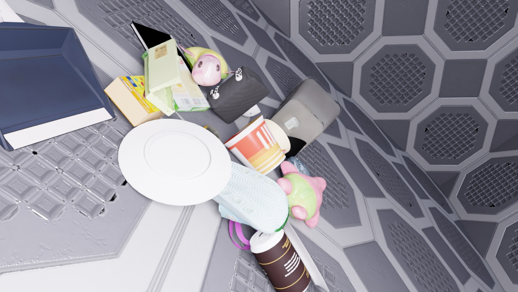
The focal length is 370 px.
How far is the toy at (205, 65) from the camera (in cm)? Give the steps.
Edges: (179, 44), (209, 86)
Actual span: about 14.8 cm
Span in pixels = sqrt((209 - 179)^2 + (86 - 44)^2) = 52 px
Distance = focal length * actual span / span in pixels = 370 * 14.8 / 52 = 105.3 cm
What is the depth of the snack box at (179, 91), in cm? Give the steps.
Edges: (145, 97), (205, 97)
Actual span: about 15.2 cm
Span in pixels = 205 - 145 = 60 px
Distance = focal length * actual span / span in pixels = 370 * 15.2 / 60 = 93.7 cm
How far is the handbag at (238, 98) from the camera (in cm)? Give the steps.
Edges: (213, 111), (259, 76)
Actual span: about 15.8 cm
Span in pixels = sqrt((259 - 213)^2 + (111 - 76)^2) = 58 px
Distance = focal length * actual span / span in pixels = 370 * 15.8 / 58 = 100.8 cm
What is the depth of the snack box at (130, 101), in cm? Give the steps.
Edges: (119, 76), (143, 123)
Actual span: about 10.8 cm
Span in pixels = sqrt((143 - 119)^2 + (123 - 76)^2) = 53 px
Distance = focal length * actual span / span in pixels = 370 * 10.8 / 53 = 75.4 cm
